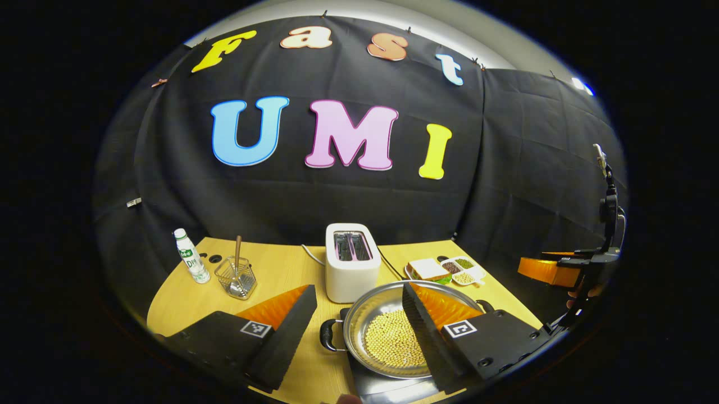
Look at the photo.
camera to pixel [212, 235] distance pls
Answer:
635 millimetres
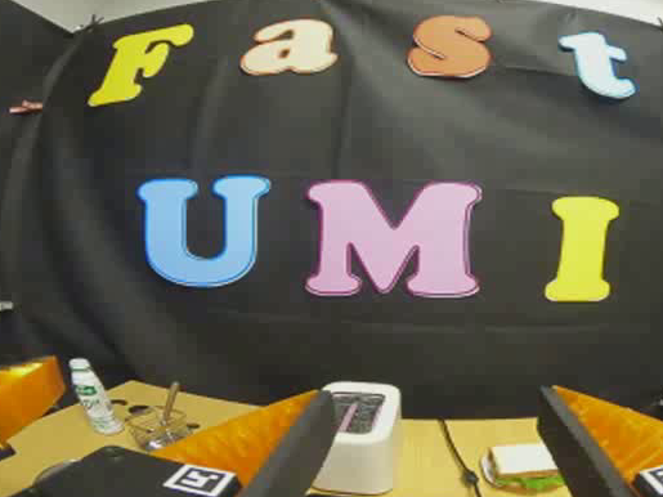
camera to pixel [428, 147] distance pls
Answer:
758 millimetres
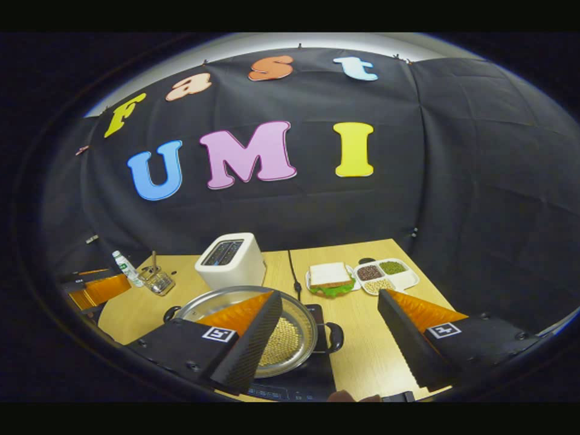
camera to the sandwich plate seen at [331, 277] distance pls
Answer:
402 millimetres
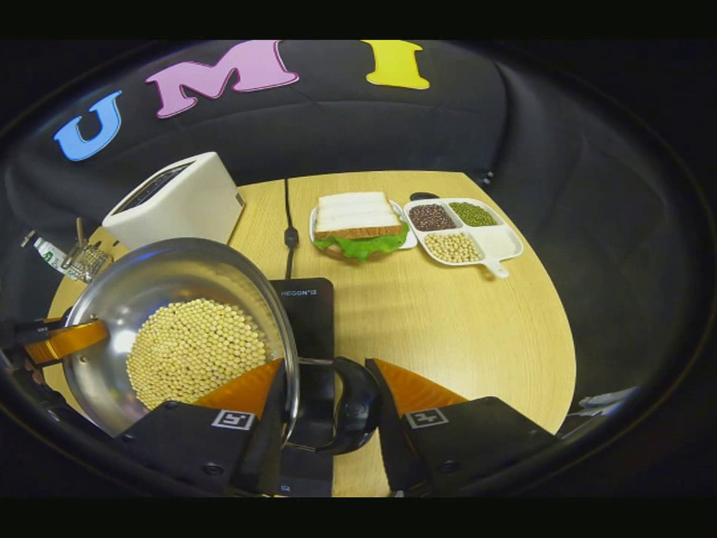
camera to pixel [143, 337] distance pls
Answer:
143 millimetres
